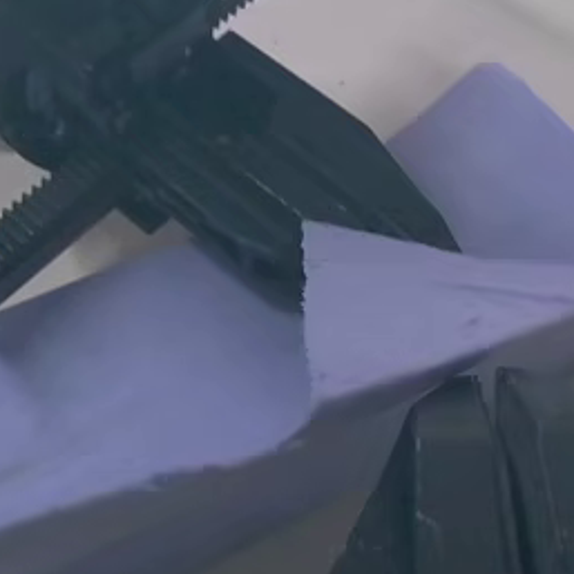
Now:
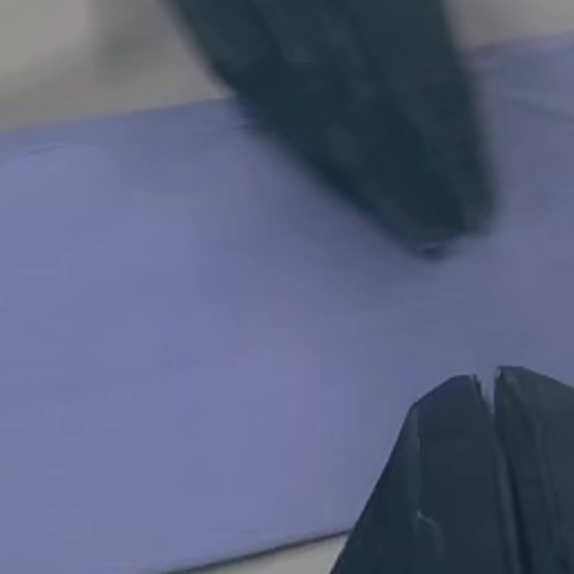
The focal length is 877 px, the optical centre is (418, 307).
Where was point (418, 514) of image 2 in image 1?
on the gripper
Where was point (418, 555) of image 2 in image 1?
on the gripper
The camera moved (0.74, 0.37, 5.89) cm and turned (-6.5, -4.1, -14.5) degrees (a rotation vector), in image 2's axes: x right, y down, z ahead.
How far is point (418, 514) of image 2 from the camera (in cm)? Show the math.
Match in image 1: it moves with the camera, so can't triangulate
Depth by eye ≈ 6.9 cm
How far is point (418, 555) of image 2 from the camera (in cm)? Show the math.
Match in image 1: it moves with the camera, so can't triangulate
Depth by eye ≈ 6.6 cm
